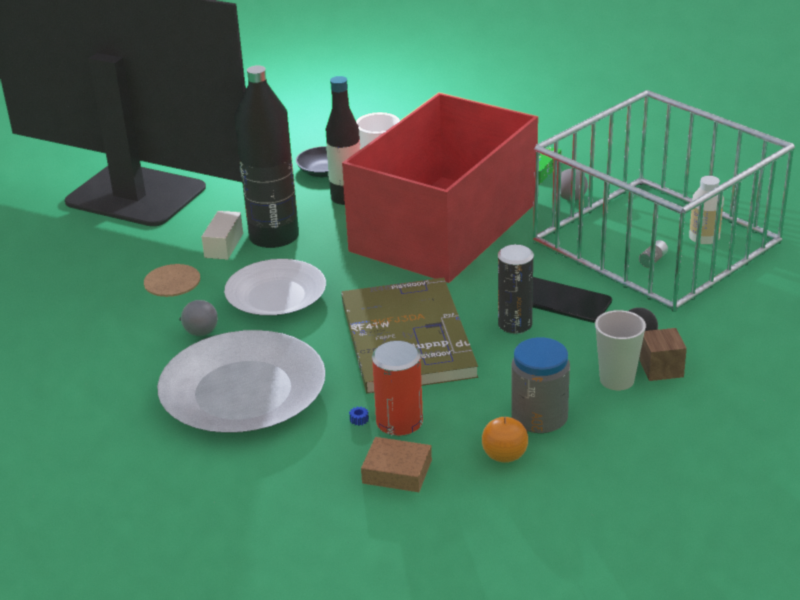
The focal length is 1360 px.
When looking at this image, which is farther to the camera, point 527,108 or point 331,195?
point 527,108

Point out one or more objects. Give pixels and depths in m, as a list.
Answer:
- coaster (172, 280): 2.244 m
- monitor (128, 94): 2.362 m

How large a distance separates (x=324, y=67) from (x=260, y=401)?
1.17m

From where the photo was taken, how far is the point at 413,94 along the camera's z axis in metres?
2.81

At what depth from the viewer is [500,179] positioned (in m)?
2.27

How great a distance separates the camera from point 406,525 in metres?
1.75

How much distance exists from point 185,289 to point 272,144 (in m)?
0.28

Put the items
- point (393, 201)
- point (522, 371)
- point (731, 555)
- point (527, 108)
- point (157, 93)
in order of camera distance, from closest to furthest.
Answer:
point (731, 555) < point (522, 371) < point (393, 201) < point (157, 93) < point (527, 108)

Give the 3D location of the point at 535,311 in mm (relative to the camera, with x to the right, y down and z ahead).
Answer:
(213, 18, 2134)

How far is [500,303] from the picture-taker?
2.06 metres

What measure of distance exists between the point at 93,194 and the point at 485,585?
119.6 centimetres

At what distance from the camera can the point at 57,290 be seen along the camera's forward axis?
2.24m

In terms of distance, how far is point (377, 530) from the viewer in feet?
5.71

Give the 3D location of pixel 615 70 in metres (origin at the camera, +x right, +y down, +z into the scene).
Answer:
(0.454, -0.484, 2.863)

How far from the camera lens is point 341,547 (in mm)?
1717

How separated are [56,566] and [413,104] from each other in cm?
136.7

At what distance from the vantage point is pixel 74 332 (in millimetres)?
2137

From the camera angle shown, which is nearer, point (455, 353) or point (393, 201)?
point (455, 353)
